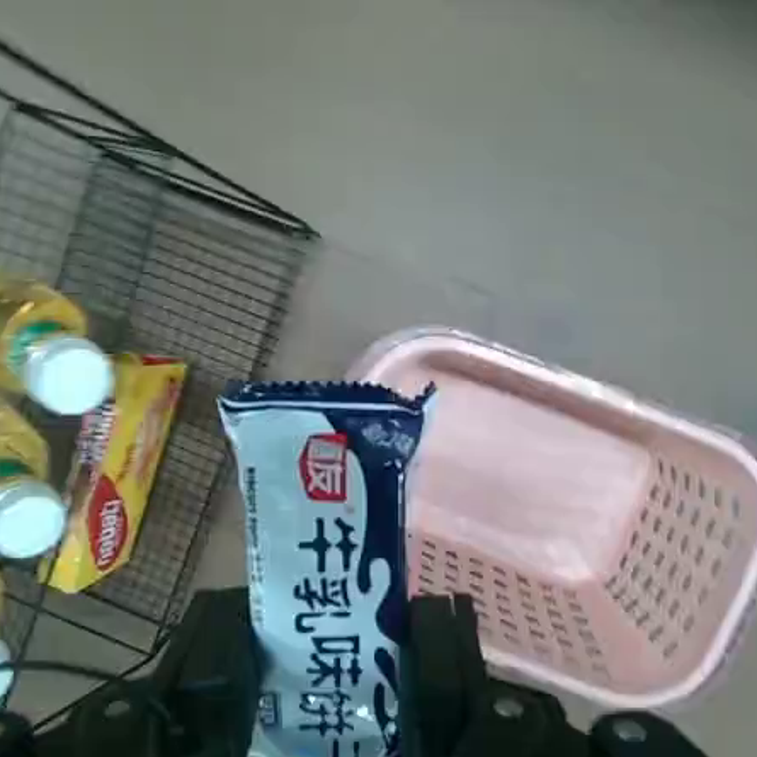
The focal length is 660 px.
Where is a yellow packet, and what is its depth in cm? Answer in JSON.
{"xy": [123, 434], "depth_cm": 52.9}
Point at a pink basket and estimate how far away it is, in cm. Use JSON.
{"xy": [609, 528], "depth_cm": 58.9}
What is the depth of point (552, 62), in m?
0.549
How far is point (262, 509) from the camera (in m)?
0.120
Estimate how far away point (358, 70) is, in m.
0.560
